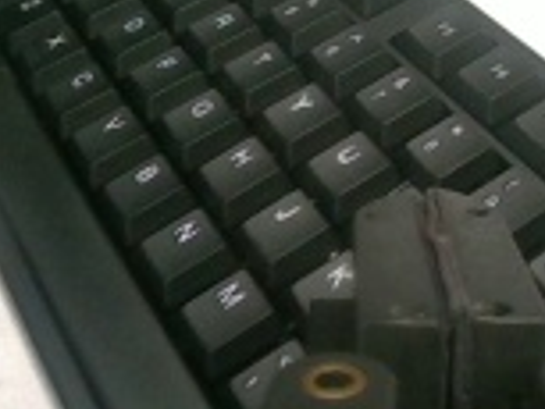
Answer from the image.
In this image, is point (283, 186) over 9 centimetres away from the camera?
yes
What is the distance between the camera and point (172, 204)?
16.8 centimetres
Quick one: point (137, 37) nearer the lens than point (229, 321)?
no
